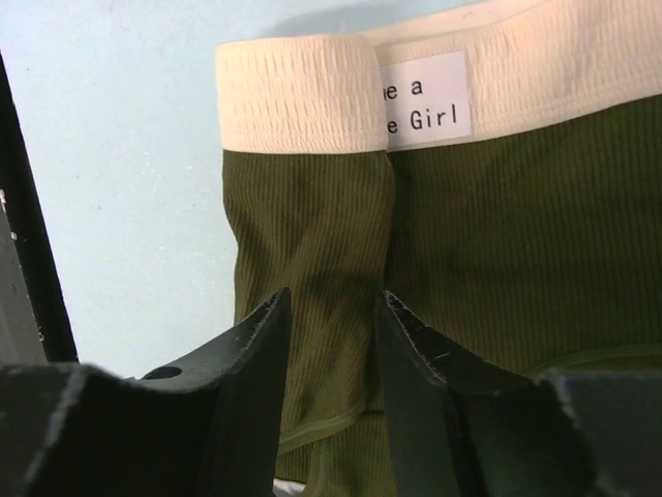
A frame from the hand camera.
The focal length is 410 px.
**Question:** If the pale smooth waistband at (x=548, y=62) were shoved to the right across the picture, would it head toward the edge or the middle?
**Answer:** The edge.

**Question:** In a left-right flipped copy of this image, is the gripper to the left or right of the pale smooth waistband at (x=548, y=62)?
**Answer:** Right.

